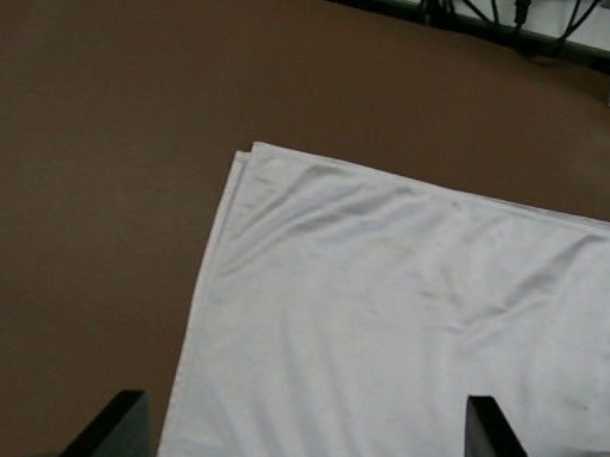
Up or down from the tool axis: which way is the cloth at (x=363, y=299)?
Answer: down
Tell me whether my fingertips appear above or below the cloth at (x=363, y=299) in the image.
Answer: below
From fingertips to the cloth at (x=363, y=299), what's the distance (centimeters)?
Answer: approx. 43.4 centimeters
